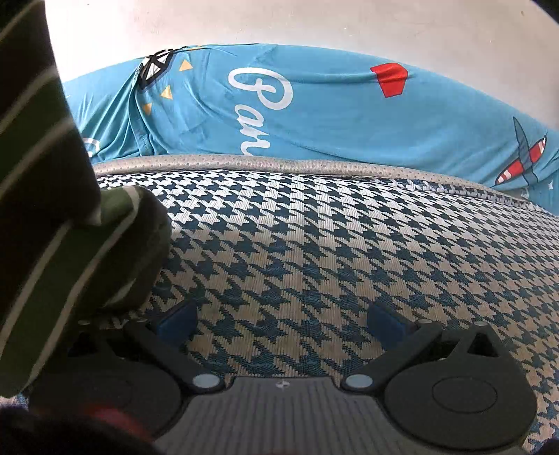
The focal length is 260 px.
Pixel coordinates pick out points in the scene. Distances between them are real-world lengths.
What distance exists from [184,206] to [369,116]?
0.797 feet

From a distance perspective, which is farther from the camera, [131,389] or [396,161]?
[396,161]

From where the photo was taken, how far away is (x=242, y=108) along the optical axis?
290 mm

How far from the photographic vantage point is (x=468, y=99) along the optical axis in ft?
0.88

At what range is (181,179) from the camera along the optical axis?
0.942 feet

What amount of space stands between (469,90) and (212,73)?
36.4cm

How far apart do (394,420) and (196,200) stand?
25.4 centimetres

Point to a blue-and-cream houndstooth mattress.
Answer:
(314, 245)

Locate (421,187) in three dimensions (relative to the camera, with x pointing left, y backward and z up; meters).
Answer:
(-0.187, -0.312, 0.076)

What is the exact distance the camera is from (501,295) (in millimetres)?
177

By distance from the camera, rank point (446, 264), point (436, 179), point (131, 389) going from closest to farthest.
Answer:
point (131, 389) → point (446, 264) → point (436, 179)

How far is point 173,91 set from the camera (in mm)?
281

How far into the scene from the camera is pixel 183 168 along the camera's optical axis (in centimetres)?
30.7

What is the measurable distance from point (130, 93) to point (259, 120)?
0.19 meters

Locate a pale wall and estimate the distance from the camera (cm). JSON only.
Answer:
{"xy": [279, 21], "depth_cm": 28.9}

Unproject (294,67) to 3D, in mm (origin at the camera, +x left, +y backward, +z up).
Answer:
(-15, -270, 216)

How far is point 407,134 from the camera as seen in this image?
29.3cm

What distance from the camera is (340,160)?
0.31 m

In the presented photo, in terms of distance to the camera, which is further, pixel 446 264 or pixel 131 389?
pixel 446 264
